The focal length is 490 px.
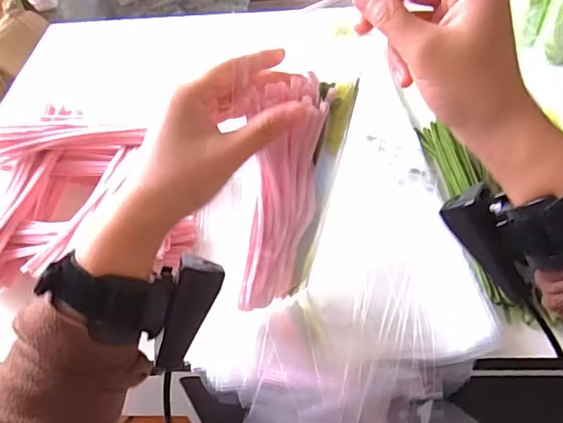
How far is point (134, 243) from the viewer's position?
0.894 feet

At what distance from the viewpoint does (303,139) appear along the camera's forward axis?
32.6 centimetres

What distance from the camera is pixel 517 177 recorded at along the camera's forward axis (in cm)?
25.3

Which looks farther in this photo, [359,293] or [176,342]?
[359,293]

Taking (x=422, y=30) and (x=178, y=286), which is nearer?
(x=422, y=30)

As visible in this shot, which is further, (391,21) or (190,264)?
(190,264)

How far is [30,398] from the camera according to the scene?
254 millimetres

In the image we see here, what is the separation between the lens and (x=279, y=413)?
1.648ft

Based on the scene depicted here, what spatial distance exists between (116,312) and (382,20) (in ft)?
0.704

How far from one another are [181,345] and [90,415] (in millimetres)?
66

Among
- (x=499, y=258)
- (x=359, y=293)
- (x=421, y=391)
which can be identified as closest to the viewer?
(x=499, y=258)

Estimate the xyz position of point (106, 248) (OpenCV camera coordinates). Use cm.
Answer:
(-9.4, 2.0, 26.5)

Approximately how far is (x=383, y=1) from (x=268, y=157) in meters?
0.124

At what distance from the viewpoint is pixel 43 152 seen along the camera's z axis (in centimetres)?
68.8

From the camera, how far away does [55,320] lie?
0.823 feet

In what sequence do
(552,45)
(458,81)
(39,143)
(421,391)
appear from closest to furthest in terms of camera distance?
(458,81) < (421,391) < (39,143) < (552,45)

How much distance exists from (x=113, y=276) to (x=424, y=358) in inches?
14.55

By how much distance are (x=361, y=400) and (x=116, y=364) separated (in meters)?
0.302

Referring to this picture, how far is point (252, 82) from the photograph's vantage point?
309 millimetres

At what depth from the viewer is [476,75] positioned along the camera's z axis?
244 mm

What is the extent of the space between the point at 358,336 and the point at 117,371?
31.4cm

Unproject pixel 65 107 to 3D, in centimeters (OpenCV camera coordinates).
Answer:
(-33.4, -16.1, 75.5)

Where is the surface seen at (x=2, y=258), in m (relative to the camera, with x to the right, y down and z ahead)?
(-0.334, 0.056, 0.588)
